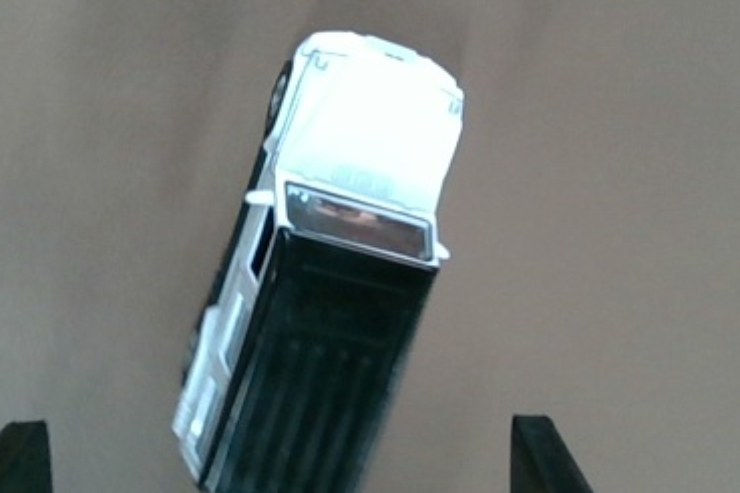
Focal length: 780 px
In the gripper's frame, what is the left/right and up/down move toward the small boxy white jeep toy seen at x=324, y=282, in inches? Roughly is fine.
Right 0 inches; up 1 inch.
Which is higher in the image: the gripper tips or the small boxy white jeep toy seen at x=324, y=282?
In the image, the small boxy white jeep toy seen at x=324, y=282 appears higher than the gripper tips.
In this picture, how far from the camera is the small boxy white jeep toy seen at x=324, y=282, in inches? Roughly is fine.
Approximately 7 inches.
